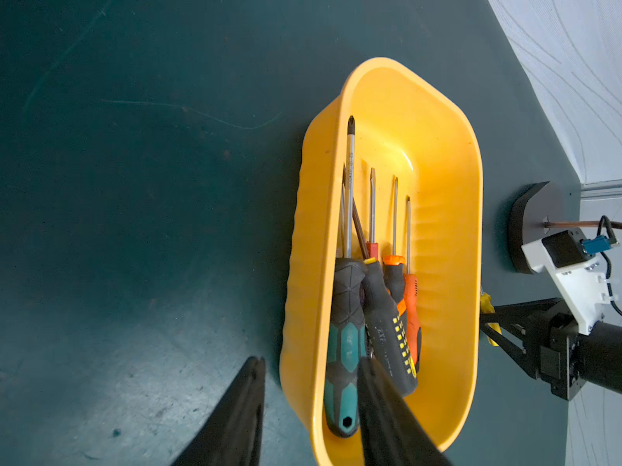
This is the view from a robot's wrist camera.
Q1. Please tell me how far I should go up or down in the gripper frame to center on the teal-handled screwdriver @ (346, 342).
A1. You'd move 4.6 cm down.

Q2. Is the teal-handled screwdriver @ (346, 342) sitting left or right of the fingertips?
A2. right

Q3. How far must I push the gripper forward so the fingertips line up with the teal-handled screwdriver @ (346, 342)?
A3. The teal-handled screwdriver @ (346, 342): 5.3 cm.

